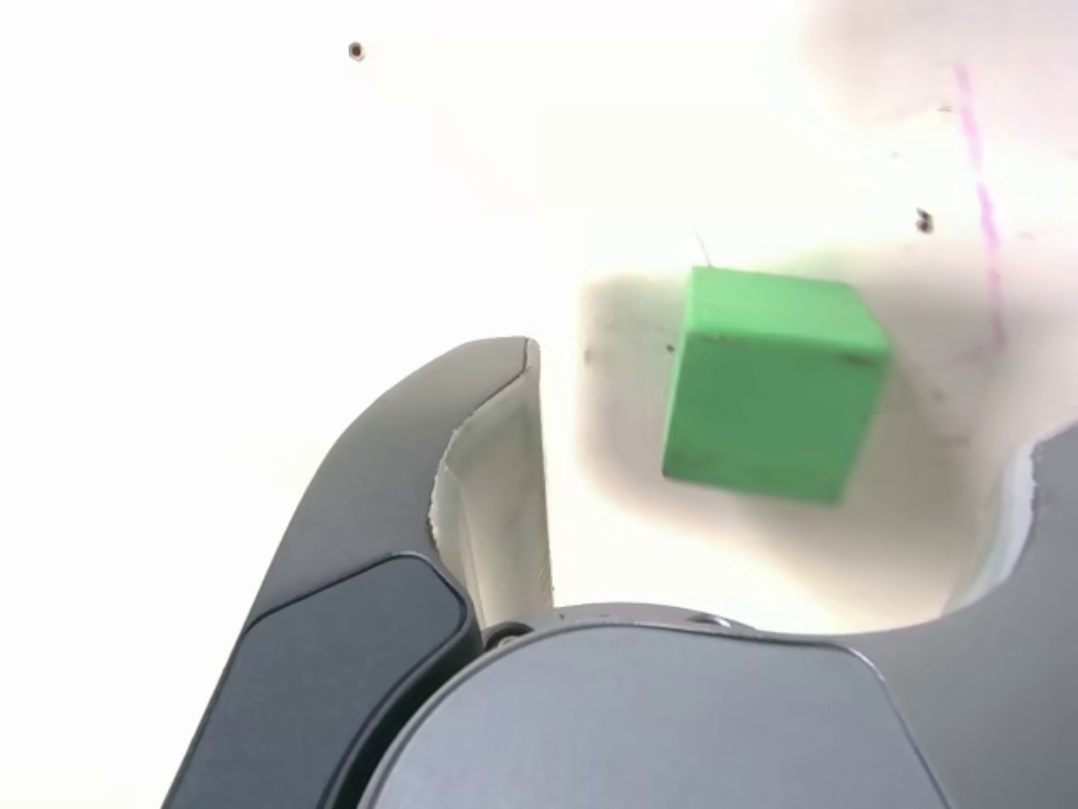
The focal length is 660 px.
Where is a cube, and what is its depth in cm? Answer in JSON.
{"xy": [784, 358], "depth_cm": 13.4}
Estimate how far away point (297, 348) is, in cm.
20.5
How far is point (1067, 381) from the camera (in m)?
0.159
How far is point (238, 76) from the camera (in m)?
0.169
